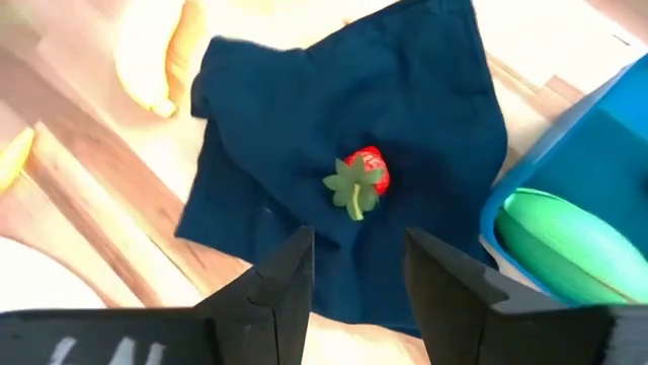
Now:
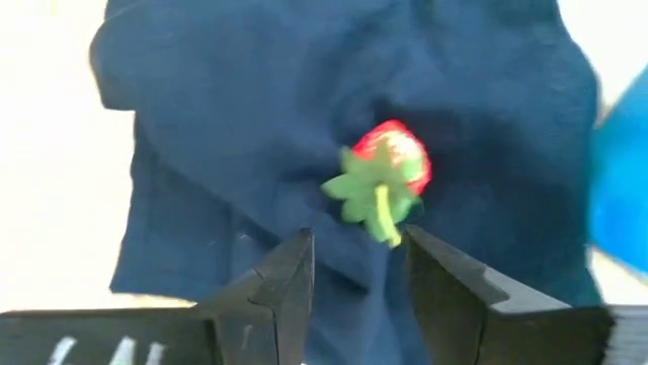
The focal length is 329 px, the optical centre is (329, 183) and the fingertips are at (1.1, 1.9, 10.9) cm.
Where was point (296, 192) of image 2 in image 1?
[305, 182]
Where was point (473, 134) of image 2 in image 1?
[421, 159]
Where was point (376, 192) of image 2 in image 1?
[354, 188]
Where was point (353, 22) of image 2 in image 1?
[355, 83]
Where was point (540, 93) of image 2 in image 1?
[468, 139]
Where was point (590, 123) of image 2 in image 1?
[501, 161]
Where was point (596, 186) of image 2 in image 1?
[493, 199]
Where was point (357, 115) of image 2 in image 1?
[349, 140]
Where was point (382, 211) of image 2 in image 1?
[355, 200]
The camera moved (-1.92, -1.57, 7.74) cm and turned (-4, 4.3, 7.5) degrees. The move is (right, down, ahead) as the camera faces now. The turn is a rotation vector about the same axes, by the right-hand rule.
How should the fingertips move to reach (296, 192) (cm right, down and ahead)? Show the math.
Same point in image 1: (305, 182)
Lens distortion: small
Corrected for the turn = (305, 182) rotated by (4, -4.3, -7.5) degrees = (279, 164)
Shift in y = 164 - 192 = -28 px
Pixels from centre = 164 - 183 = -19 px
Depth = (focal length * move down - pixels from centre * move ahead) / shift = (329 * (-1.57) - (-19) * 7.74) / (-28) = (-516.53 - (-147.06)) / (-28) = -369.47 / (-28) = 13.2 cm
Right of the camera = (x - centre x) * depth / focal length = (296 - 329) * 13.2 / 329 = -1.3 cm
Down from the camera = (y - centre y) * depth / focal length = (192 - 183) * 13.2 / 329 = 0.4 cm
Offset = (right, down, depth) - fingertips = (-1.3, 0.4, 13.2) - (1.1, 1.9, 10.9) = (-2.4, -1.5, 2.3) cm
Would the fingertips close on that exact spot? no
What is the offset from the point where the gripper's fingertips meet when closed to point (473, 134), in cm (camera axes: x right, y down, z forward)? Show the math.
Same point in image 1: (421, 159)
Lens distortion: small
Corrected for the turn = (421, 159) rotated by (4, -4.3, -7.5) degrees = (390, 126)
Shift in x = 390 - 473 = -83 px
Pixels from centre = 390 - 329 = 61 px
Depth = (focal length * move right - pixels from centre * move ahead) / shift = (329 * (-1.92) - 61 * 7.74) / (-83) = (-631.68 - 472.14) / (-83) = -1103.82 / (-83) = 13.3 cm
Right of the camera = (x - centre x) * depth / focal length = (473 - 329) * 13.3 / 329 = 5.8 cm
Down from the camera = (y - centre y) * depth / focal length = (134 - 183) * 13.3 / 329 = -2.0 cm
Offset = (right, down, depth) - fingertips = (5.8, -2.0, 13.3) - (1.1, 1.9, 10.9) = (4.7, -3.9, 2.4) cm
Would the fingertips close on that exact spot? no
